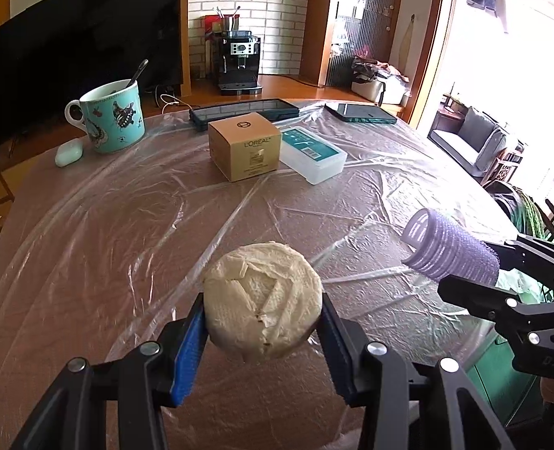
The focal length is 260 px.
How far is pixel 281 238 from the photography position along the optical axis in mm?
207

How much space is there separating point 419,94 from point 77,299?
74.71 inches

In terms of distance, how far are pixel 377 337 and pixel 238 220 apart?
5.68 inches

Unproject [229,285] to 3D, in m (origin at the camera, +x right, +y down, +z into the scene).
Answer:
(-0.019, 0.025, 0.102)

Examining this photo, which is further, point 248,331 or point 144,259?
point 144,259

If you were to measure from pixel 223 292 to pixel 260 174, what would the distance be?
18.3 centimetres

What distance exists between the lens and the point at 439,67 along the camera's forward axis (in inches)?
47.87

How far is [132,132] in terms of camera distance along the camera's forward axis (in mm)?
282

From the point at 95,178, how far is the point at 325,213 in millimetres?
257

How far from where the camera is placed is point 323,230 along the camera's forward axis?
21.8cm

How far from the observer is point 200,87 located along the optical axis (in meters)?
1.290

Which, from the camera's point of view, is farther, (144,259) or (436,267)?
(144,259)

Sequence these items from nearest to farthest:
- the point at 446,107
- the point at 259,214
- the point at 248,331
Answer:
the point at 248,331 < the point at 259,214 < the point at 446,107

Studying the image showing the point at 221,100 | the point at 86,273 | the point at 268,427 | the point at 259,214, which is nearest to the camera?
the point at 268,427

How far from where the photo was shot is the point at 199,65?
1.375 metres

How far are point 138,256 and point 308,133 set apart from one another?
228mm

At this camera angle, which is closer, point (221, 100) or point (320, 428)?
point (320, 428)

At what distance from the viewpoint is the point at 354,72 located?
1.451m

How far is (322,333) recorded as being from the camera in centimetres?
9.9

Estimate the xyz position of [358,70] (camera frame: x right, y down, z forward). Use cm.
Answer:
(53.9, -100.2, 137.8)

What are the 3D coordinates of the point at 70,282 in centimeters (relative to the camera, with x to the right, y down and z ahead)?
(-16.2, 4.3, 15.0)

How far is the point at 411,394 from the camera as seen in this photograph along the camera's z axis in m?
0.061

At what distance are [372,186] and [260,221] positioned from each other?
14.2 cm
